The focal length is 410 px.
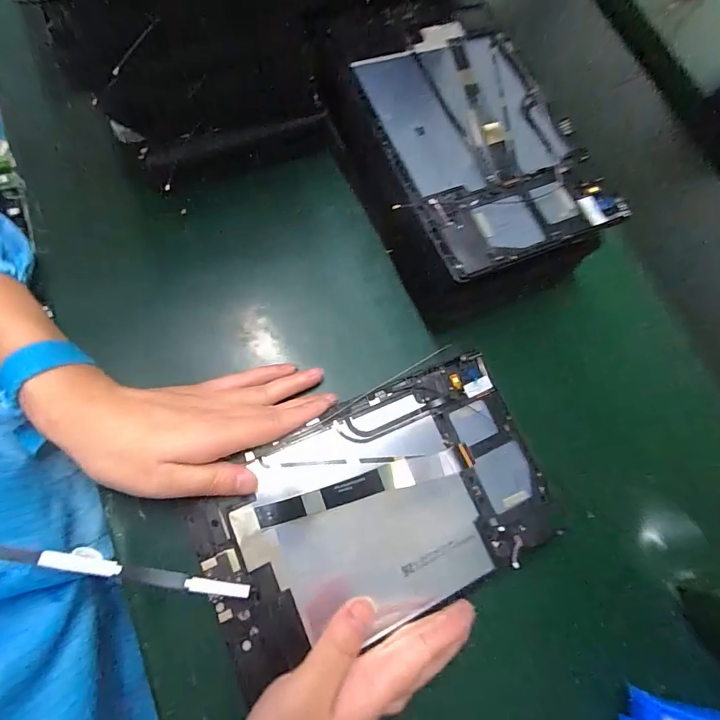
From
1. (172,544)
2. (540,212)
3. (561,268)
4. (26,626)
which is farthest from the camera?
(561,268)

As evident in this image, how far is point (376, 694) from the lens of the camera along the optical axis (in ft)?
0.685

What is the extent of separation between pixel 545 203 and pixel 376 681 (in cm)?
32.0

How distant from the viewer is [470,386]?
320 mm

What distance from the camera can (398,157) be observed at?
0.302 metres

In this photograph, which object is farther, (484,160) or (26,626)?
(484,160)

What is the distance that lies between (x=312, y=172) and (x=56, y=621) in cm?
38.4

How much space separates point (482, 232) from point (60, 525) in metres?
0.335

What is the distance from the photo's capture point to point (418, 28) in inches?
13.49

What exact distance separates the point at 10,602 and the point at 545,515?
0.323m

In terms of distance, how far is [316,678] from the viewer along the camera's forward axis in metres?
0.202

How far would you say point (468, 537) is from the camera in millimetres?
288

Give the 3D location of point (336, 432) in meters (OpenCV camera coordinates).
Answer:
(-0.016, 0.051, 0.292)

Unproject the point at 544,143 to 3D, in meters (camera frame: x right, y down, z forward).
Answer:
(0.144, -0.169, 0.324)

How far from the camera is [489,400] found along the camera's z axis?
0.319 metres

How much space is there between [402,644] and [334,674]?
4.4cm

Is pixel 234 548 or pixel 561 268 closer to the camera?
pixel 234 548

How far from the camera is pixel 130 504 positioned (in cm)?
27.4

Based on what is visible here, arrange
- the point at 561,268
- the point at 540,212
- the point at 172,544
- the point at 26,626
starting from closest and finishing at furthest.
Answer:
the point at 26,626
the point at 172,544
the point at 540,212
the point at 561,268

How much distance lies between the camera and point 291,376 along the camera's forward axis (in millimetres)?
301

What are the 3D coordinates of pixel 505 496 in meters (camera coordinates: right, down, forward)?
(0.105, 0.099, 0.301)

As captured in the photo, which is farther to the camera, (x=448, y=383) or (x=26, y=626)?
(x=448, y=383)

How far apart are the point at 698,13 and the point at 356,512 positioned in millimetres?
1431
